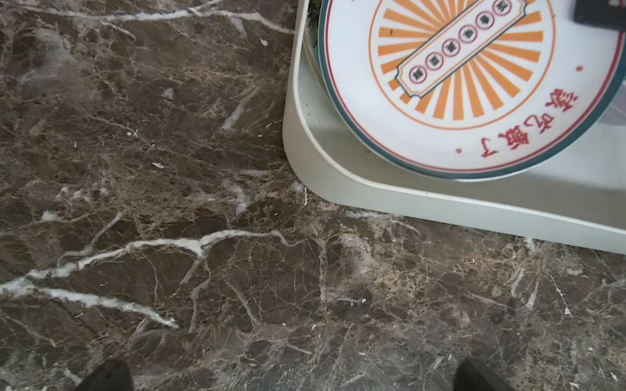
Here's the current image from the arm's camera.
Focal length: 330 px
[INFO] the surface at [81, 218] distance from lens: 19.7 centimeters.
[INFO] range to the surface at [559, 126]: 21.6 centimeters.
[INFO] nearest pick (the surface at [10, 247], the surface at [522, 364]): The surface at [10, 247].
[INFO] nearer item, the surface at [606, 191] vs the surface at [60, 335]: The surface at [60, 335].
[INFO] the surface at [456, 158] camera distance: 22.1 centimeters.
